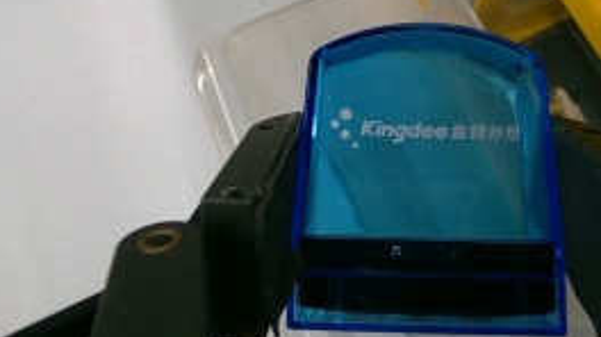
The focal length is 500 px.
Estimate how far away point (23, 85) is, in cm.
25.1
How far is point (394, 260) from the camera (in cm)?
7.9
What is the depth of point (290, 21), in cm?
15.4
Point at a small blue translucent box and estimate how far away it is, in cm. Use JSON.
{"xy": [429, 231], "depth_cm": 8.0}
